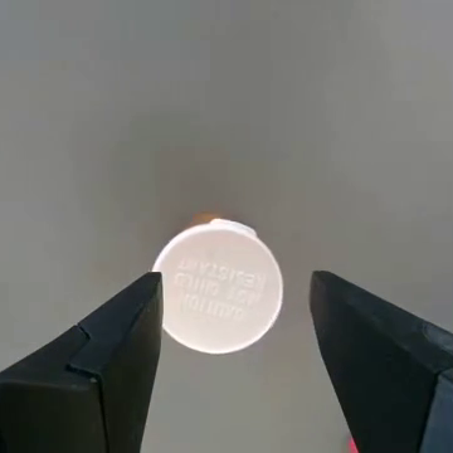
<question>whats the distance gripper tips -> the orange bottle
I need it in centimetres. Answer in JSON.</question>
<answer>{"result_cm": 3.1}</answer>
